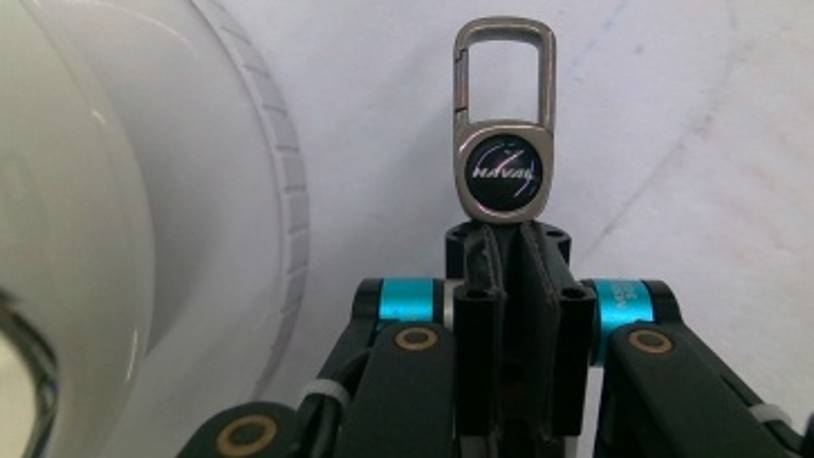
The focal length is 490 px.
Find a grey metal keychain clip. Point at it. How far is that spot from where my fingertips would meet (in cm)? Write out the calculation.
Where the fingertips would meet: pixel (496, 270), depth ≈ 11.4 cm
Grey metal keychain clip: pixel (503, 147), depth ≈ 8.3 cm
Ahead = object depth - fingertip depth = 8.3 - 11.4 = -3.1 cm
Right of the fingertips ≈ -0.1 cm
Down from the fingertips ≈ -2.3 cm
Straight-line distance = √(ahead² + right² + down²) = √((-3.1)² + (-0.1)² + (-2.3)²) = 3.9 cm
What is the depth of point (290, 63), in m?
0.127
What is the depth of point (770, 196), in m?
0.137
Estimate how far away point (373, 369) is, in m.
0.065
